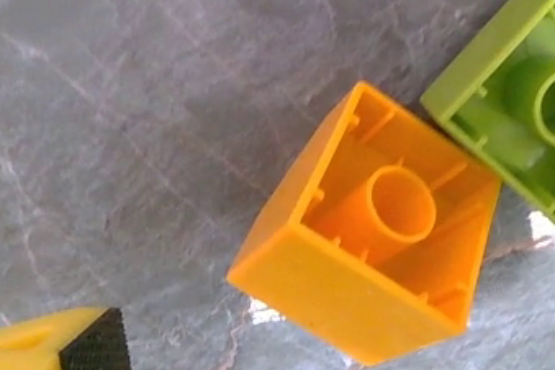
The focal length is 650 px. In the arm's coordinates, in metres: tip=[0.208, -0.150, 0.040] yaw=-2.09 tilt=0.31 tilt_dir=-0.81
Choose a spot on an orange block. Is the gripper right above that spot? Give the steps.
Orange block: pixel (364, 246)
Where the gripper would land: (349, 321)
Error right in the picture ≈ 0.003 m
Error up in the picture ≈ 0.011 m
Picture right, in the arm's axes = (cos(yaw), sin(yaw)) = (cos(-2.09), sin(-2.09)) = (-0.496, -0.868)
Picture up, in the arm's axes = (-sin(yaw), cos(yaw)) = (0.868, -0.496)
Move = error right · picture right + error up · picture up = 0.003 · (-0.496, -0.868) + 0.011 · (0.868, -0.496) = (0.008, -0.008) m
Goal = tip + move = (0.208, -0.150) + (0.008, -0.008) = (0.216, -0.158) m
Length of the move = √(0.008² + (-0.008)²) = 0.011 m
Lined up (within 0.02 m)? 0.011 < 0.02, so yes
